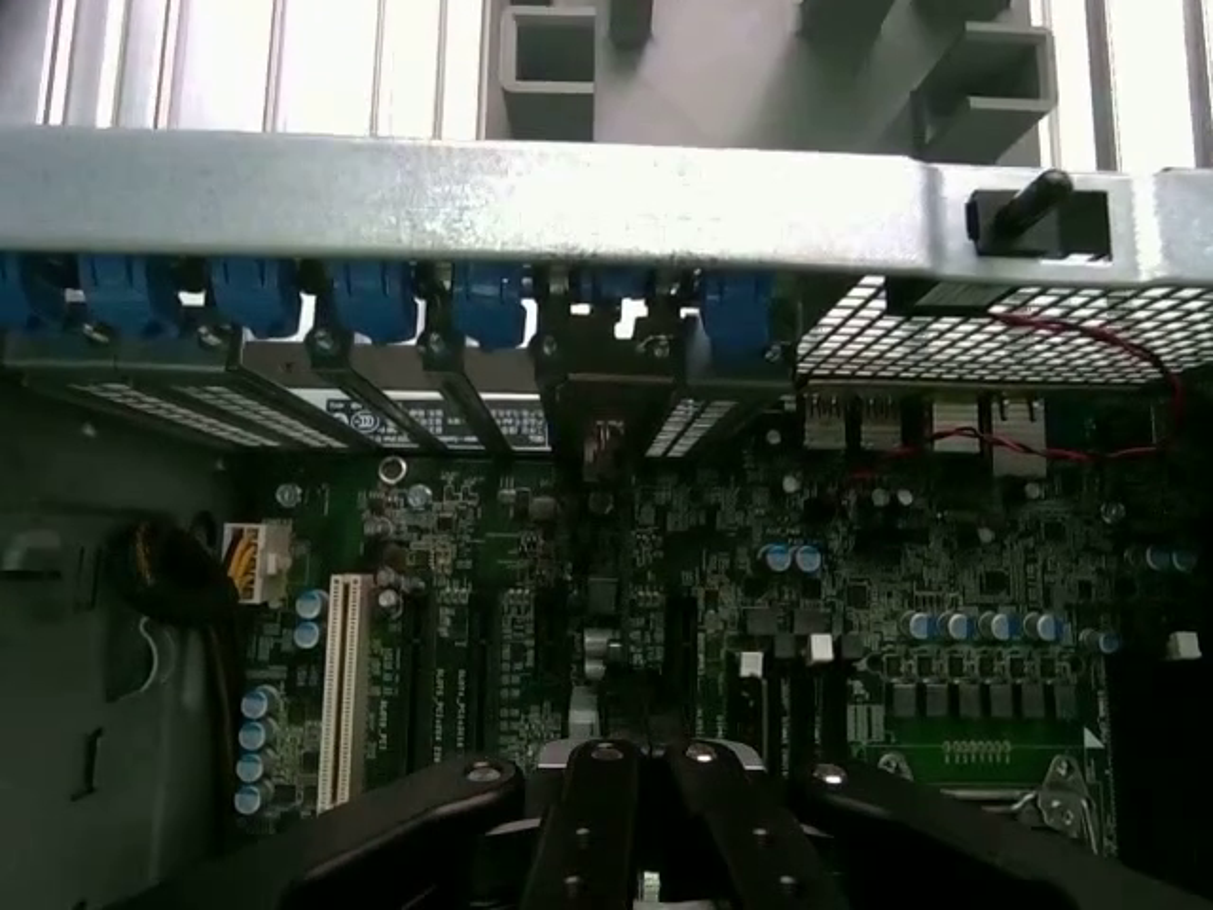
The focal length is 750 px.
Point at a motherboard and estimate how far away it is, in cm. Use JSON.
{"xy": [912, 617], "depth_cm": 23.8}
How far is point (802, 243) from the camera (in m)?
0.10
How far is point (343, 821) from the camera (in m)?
0.09
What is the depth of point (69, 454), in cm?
16.1
